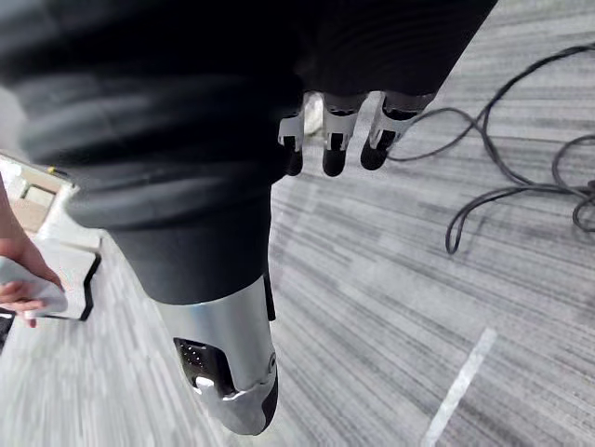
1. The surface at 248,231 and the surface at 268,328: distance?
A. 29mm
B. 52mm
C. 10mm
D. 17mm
A. 29mm
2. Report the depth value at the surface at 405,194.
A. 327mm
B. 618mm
B. 618mm
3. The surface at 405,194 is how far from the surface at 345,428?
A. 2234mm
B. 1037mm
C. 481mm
C. 481mm
